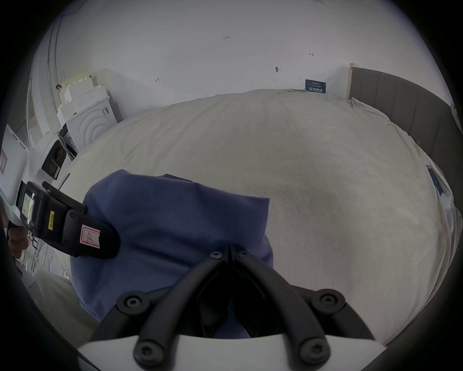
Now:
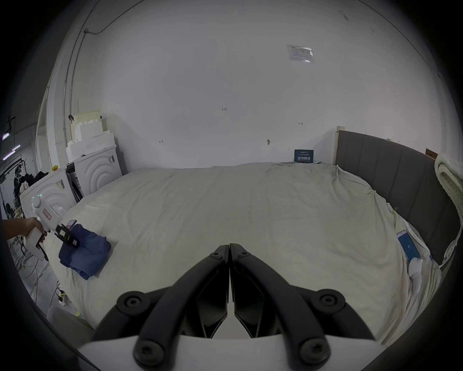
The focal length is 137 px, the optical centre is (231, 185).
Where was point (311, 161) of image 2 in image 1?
[323, 92]
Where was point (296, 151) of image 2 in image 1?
[307, 81]
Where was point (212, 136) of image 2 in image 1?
[213, 65]
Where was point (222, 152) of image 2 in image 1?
[226, 80]
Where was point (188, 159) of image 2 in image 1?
[188, 91]
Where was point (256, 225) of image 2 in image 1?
[275, 120]
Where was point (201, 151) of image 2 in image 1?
[202, 82]
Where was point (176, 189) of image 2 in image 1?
[175, 111]
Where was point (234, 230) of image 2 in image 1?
[248, 124]
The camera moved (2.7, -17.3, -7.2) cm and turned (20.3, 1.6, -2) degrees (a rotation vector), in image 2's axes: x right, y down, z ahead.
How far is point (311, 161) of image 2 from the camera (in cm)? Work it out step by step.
Same point in image 1: (323, 92)
Lens distortion: too large to triangulate
Estimated depth ≈ 104.5 cm
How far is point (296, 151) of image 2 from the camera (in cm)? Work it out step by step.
Same point in image 1: (307, 81)
Lens distortion: too large to triangulate
Estimated depth ≈ 103.6 cm
